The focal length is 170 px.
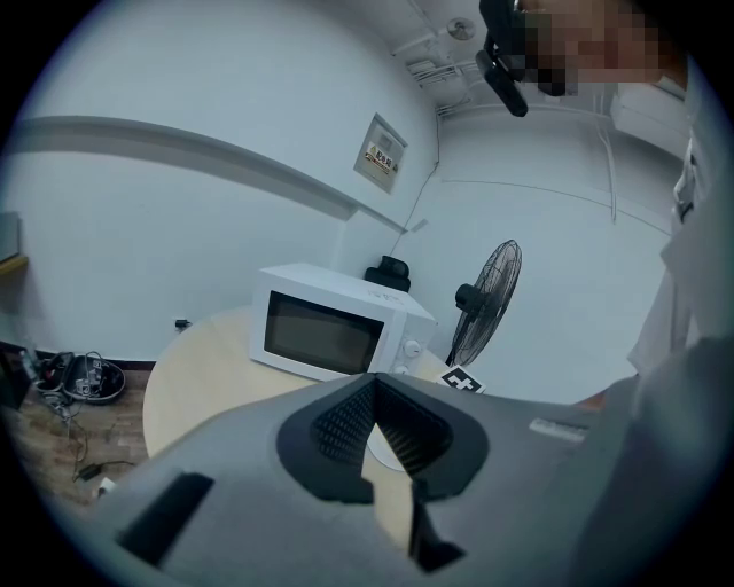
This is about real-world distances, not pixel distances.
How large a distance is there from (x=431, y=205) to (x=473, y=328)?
130.9 cm

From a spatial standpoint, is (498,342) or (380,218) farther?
(380,218)

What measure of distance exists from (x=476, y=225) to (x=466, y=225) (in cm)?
9.5

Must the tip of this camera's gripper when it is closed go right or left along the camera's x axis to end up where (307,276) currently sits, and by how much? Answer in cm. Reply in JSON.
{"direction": "left", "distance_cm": 16.8}

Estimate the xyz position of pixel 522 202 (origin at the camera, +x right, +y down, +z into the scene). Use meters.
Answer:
(1.262, -0.747, 1.075)

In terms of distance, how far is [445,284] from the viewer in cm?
153.0

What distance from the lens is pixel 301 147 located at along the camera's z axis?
82.7cm

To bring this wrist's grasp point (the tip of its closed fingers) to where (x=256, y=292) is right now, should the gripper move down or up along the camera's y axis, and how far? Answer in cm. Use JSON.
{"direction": "up", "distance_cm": 5.1}

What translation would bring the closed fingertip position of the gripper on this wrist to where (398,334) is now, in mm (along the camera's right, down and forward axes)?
(54, 43, 271)

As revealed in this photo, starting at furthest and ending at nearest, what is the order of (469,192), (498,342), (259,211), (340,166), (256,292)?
(469,192), (498,342), (340,166), (259,211), (256,292)

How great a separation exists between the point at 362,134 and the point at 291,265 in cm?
122.5

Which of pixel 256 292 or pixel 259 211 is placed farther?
pixel 259 211

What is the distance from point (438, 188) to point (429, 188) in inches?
4.10

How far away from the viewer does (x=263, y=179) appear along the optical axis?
0.880 metres

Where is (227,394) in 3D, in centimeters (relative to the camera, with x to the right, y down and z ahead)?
(-30.6, 22.1, 27.5)

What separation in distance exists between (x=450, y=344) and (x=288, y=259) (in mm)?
1531

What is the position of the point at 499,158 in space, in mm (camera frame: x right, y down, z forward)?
(1210, -1256, 1166)

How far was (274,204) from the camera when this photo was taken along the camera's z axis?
991 millimetres

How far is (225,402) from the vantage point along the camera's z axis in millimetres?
255

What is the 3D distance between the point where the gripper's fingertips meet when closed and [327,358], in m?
0.335

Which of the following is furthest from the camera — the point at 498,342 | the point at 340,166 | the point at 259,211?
the point at 498,342

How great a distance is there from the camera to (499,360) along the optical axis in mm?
1171

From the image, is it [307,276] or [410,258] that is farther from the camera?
[410,258]

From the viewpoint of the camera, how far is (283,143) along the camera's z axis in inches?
29.79

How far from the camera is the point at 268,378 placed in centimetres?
37.0

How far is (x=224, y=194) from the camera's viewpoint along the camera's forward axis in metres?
0.761

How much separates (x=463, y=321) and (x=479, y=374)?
0.676 meters
